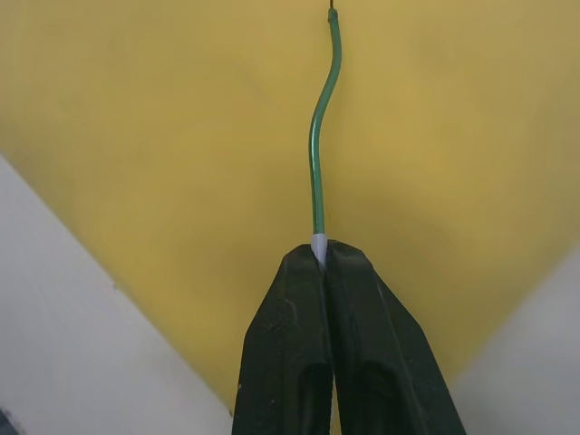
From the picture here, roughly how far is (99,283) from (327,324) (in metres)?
0.086

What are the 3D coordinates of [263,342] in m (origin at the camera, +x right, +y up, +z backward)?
(-0.005, -0.023, -0.064)

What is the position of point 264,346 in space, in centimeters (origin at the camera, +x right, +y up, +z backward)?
(-0.5, -2.4, -6.3)

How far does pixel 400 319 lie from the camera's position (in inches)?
2.66

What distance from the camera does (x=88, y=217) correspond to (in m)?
0.113

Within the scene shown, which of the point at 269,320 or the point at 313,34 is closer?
the point at 269,320

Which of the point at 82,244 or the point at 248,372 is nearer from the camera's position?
the point at 248,372

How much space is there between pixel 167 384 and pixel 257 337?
0.211 ft

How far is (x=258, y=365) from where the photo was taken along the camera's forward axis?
2.38 inches

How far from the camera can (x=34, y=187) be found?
0.118 m

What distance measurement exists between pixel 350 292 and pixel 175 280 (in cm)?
6.0

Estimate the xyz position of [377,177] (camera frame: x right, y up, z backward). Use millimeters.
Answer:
(27, 11, -111)

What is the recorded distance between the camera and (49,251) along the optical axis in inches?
4.76

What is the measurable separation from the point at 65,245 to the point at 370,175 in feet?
0.349

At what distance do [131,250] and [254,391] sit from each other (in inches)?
2.81

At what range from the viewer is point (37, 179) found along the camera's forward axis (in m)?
0.116

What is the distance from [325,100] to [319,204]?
0.117 feet

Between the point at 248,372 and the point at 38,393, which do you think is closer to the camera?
the point at 248,372

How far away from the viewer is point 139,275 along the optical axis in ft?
0.360

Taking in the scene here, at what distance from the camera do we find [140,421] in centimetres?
10.9

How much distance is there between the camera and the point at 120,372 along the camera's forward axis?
11.2 cm
